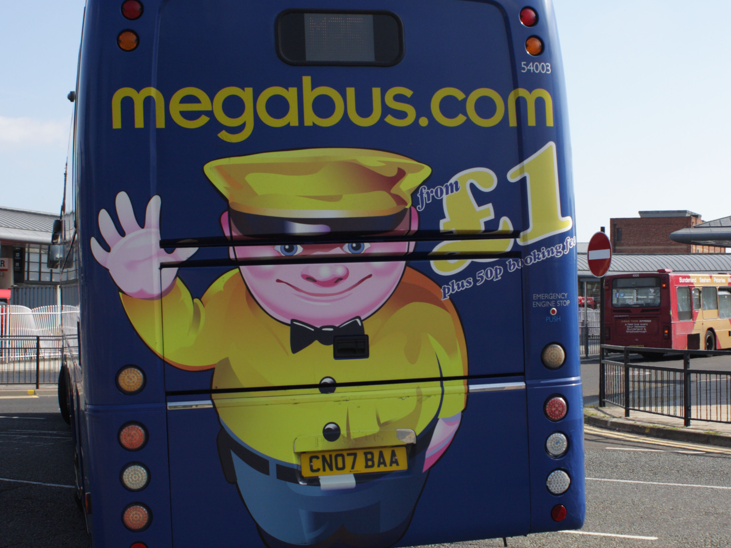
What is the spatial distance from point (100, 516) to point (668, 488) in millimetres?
5357

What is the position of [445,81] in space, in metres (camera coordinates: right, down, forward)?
(0.41, -0.99, 4.18)

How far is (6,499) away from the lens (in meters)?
7.51

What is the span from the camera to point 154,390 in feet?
12.9

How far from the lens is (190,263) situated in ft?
12.9

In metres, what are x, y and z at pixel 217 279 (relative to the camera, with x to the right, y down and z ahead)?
(-0.70, 0.02, 3.95)

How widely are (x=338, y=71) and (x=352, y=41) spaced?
0.18 m

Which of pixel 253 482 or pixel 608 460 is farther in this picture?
pixel 608 460

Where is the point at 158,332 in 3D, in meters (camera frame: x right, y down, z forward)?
(-0.97, 0.27, 3.92)

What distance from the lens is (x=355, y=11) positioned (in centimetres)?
415

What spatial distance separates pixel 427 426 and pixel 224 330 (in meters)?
1.10

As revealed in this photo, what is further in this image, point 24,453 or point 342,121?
point 24,453

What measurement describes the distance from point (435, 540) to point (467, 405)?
689 mm

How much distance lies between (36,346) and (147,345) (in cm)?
2061

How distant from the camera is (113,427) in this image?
3.91m

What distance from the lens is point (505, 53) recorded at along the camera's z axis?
4.26 metres

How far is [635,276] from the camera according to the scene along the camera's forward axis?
84.4 feet

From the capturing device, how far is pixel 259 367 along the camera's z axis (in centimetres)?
396

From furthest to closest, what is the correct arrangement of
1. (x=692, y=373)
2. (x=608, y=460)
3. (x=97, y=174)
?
(x=692, y=373) > (x=608, y=460) > (x=97, y=174)

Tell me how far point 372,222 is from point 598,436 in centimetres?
792

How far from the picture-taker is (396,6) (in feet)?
13.8

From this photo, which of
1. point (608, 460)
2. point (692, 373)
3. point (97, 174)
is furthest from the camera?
point (692, 373)
